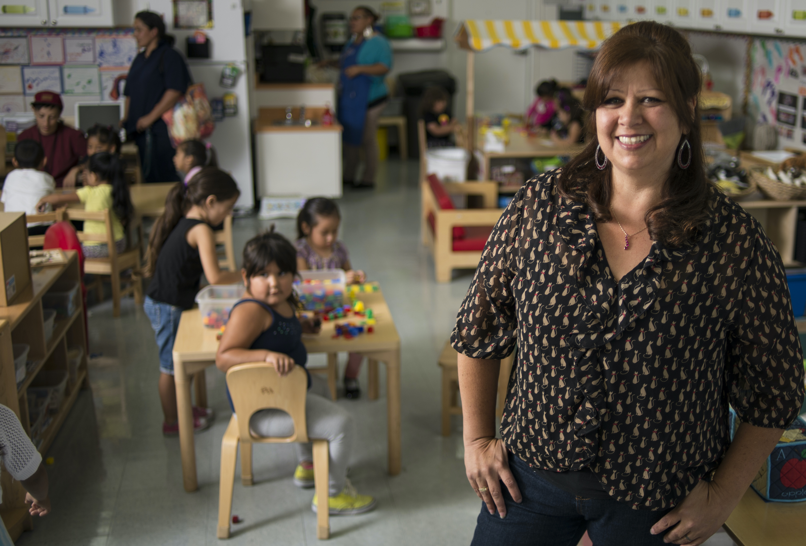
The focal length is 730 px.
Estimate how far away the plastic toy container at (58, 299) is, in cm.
335.7
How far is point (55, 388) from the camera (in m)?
3.262
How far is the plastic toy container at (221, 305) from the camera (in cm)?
275.0
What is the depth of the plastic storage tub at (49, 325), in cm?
308.6
